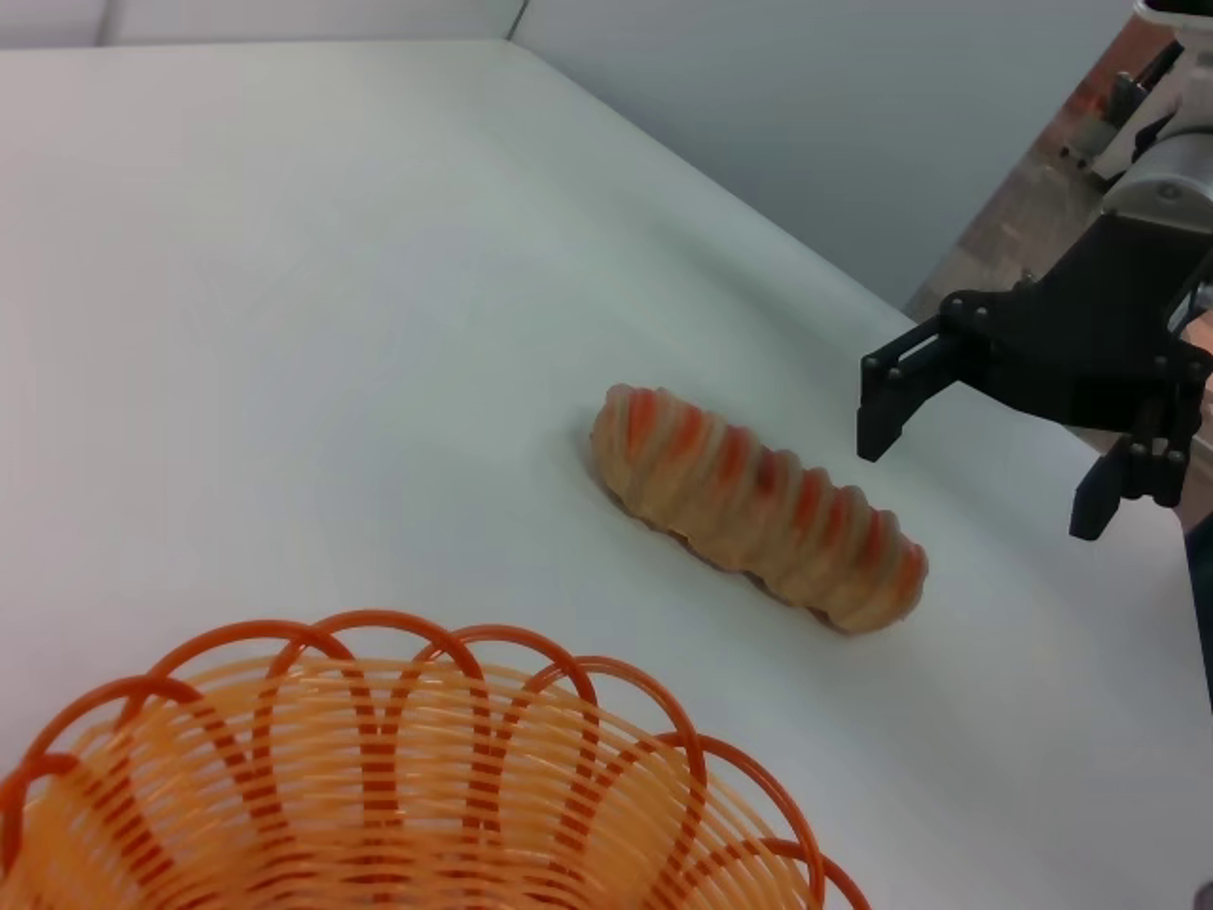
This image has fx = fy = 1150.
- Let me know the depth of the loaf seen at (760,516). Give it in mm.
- The camera is 402 mm from the loaf seen at (760,516).
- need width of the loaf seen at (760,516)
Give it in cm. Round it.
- Maybe 5 cm.
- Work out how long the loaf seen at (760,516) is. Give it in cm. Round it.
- 13 cm end to end.
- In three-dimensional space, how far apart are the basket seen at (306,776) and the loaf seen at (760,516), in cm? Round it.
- roughly 21 cm
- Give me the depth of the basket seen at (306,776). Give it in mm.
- Depth: 238 mm.
